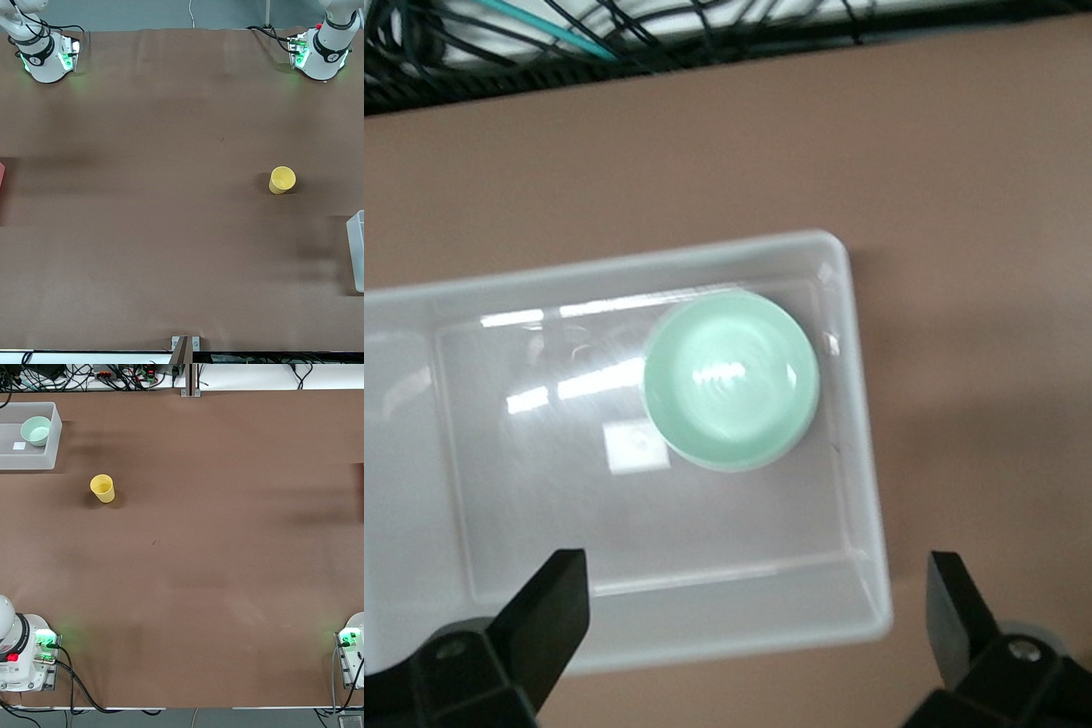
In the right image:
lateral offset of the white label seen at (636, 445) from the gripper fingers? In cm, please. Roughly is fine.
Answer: 11 cm to the left.
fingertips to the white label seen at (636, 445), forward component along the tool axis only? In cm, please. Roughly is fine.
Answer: 28 cm.
